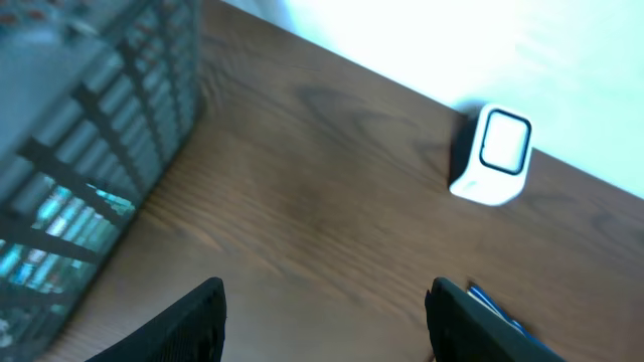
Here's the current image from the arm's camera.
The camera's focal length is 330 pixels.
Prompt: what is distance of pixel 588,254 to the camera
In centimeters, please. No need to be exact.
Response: 51 centimeters

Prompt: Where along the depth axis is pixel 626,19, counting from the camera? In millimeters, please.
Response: 346 millimeters

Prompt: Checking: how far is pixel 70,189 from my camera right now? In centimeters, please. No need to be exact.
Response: 20 centimeters

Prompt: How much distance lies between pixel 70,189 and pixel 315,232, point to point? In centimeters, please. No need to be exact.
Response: 27 centimeters

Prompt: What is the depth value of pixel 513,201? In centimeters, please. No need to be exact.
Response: 51 centimeters

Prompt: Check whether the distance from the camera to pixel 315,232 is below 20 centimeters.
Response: No

